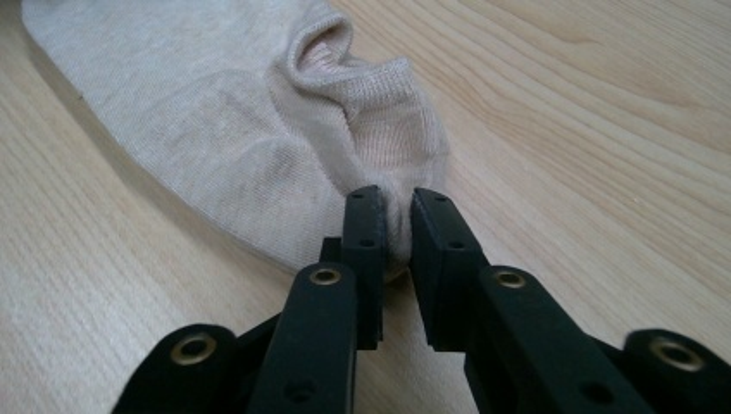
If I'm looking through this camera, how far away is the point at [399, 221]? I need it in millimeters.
100 millimeters.

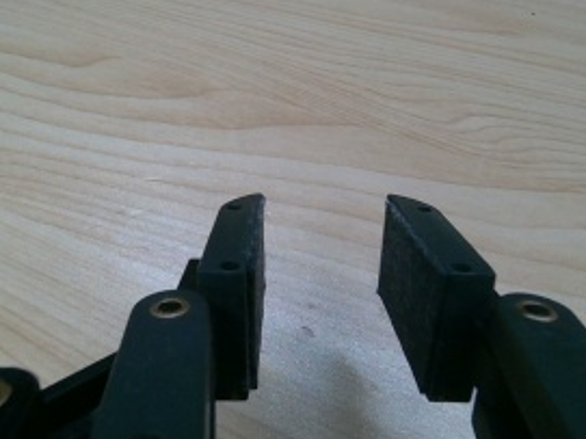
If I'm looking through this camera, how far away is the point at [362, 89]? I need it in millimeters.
196 millimeters.

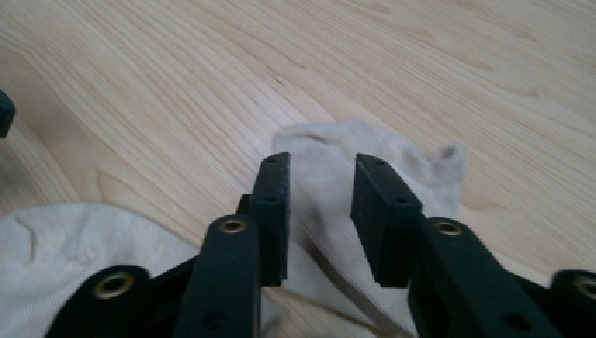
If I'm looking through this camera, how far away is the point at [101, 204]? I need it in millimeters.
139 millimeters.

